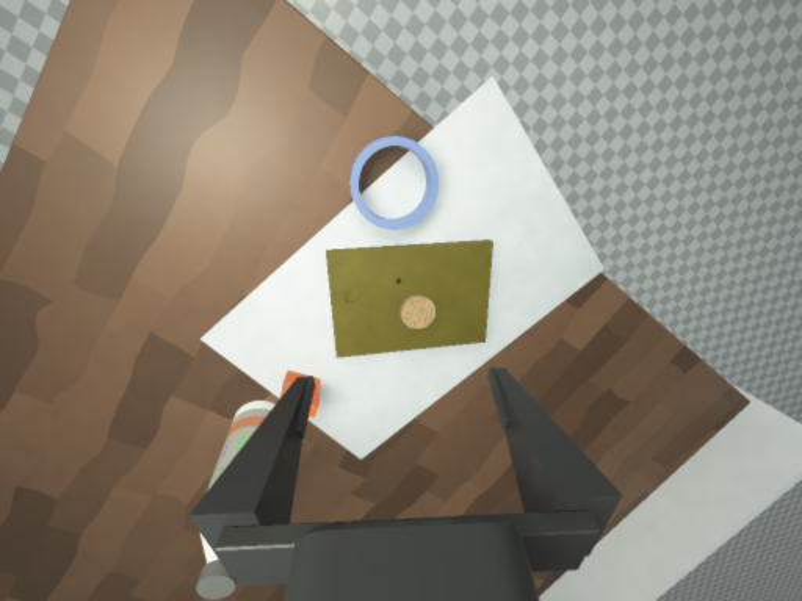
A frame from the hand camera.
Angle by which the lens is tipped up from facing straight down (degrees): 24°
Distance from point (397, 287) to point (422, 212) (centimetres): 9.3 cm
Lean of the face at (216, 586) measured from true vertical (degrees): 90°
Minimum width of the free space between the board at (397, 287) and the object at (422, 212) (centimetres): 2.3 cm
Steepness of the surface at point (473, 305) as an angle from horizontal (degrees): 0°
